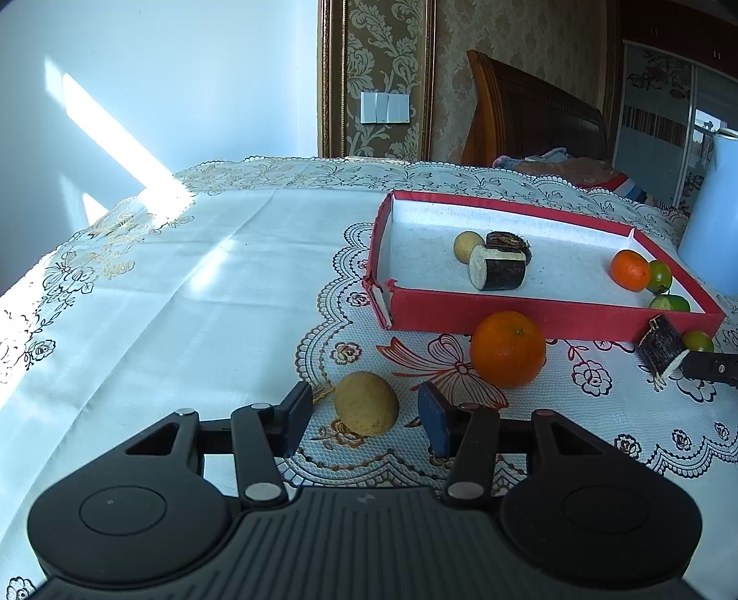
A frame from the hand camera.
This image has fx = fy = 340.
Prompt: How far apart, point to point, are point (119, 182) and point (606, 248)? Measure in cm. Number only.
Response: 93.2

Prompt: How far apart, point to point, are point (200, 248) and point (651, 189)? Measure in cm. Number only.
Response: 391.8

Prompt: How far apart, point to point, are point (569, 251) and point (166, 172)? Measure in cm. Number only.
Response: 82.4

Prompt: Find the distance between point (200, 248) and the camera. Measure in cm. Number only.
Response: 30.6

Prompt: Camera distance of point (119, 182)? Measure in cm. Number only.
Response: 61.5

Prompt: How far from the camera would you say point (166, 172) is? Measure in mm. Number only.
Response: 682

